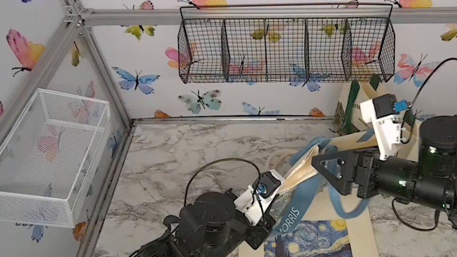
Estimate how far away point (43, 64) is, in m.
0.809
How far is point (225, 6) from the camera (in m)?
0.957
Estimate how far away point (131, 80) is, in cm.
114.0
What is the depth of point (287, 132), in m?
1.211
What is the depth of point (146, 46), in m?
1.037
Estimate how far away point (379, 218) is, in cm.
99.9
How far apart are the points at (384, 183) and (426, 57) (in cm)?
74.9
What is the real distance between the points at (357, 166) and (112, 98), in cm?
95.2
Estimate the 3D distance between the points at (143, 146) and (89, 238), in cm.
32.4
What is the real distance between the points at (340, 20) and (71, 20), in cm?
70.4
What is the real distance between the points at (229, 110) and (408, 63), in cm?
61.5
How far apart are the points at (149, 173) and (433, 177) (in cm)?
88.9
